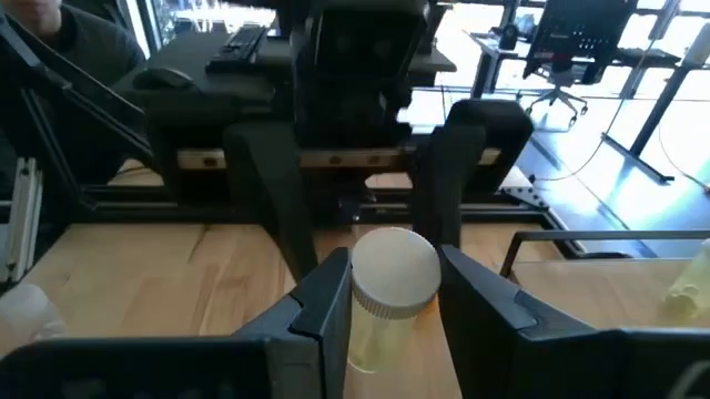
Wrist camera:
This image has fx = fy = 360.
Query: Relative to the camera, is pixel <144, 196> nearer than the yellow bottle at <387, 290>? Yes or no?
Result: No
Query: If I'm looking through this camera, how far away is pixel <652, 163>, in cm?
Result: In camera coordinates, pixel <652, 163> has a depth of 279.4 cm.
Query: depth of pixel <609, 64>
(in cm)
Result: The depth of pixel <609, 64> is 213.3 cm.
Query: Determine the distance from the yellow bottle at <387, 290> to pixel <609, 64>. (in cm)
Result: In the real scene, the yellow bottle at <387, 290> and pixel <609, 64> are separated by 265.1 cm, point to point.
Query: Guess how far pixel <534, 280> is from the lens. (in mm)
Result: The range from the camera to pixel <534, 280> is 291 mm.
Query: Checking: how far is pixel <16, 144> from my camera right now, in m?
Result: Pixel <16, 144> lies at roughly 0.437 m from the camera.
